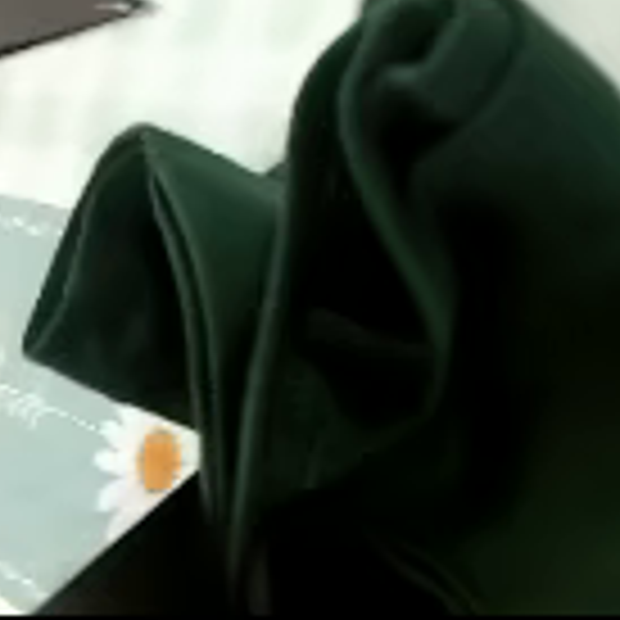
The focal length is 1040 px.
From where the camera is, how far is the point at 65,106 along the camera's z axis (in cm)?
73.0

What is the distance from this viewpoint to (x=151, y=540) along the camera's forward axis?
5.99 inches

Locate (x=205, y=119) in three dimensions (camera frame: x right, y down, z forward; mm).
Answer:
(-63, -116, 625)

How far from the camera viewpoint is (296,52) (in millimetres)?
582

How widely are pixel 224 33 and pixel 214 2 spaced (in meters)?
0.025

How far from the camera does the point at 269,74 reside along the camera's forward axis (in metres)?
0.596

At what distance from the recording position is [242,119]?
0.604 m

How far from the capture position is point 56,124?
28.86 inches

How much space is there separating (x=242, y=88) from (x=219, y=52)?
3.4 cm

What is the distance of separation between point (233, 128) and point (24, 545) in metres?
0.306

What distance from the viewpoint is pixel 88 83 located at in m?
0.715

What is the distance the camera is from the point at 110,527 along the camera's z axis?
0.621m

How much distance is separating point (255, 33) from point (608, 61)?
0.226m

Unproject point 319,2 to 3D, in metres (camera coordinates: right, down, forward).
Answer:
(0.005, -0.172, 0.578)

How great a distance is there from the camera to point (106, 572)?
0.455ft

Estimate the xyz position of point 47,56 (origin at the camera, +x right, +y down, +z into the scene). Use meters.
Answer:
(-0.196, -0.189, 0.758)
